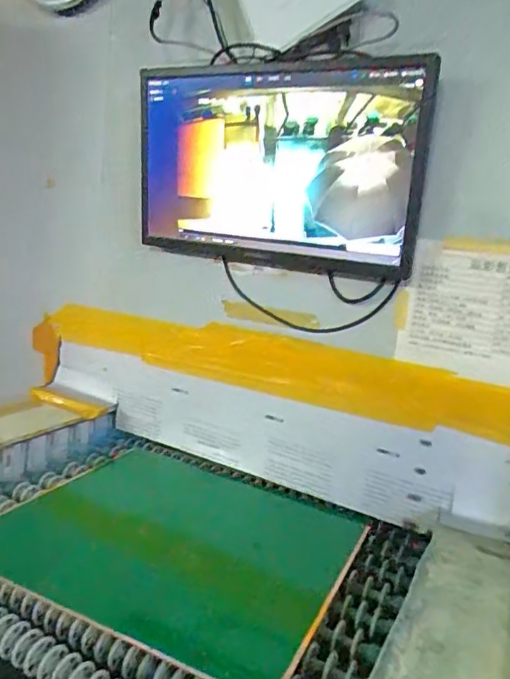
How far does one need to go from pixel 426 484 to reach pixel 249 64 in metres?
0.701

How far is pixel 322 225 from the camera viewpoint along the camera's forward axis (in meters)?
0.820

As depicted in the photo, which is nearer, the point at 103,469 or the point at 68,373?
the point at 103,469

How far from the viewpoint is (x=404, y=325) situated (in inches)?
32.45

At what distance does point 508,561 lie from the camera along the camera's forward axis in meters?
0.703

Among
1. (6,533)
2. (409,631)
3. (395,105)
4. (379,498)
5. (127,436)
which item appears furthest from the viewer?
(127,436)

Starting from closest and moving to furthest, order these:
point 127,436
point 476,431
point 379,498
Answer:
point 476,431, point 379,498, point 127,436

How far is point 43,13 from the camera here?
0.985m

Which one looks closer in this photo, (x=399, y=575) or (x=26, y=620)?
(x=26, y=620)

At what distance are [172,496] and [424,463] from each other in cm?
50.0

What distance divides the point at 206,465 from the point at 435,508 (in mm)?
436

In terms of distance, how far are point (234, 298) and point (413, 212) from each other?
1.202ft

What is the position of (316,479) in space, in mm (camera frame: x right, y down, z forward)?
(108, 245, 944)

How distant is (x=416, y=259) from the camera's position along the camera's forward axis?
0.788 m

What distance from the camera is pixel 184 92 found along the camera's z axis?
0.861m

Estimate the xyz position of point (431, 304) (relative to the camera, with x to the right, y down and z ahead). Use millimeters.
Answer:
(261, -52, 798)

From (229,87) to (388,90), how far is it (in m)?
0.260

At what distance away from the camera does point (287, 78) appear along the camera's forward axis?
2.553 feet

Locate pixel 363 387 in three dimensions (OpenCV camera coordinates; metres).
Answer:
(0.179, 0.079, 0.890)

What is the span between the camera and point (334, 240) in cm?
82.3

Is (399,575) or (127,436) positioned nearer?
(399,575)

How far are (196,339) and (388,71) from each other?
1.873 feet

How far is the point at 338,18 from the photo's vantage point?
0.740 m
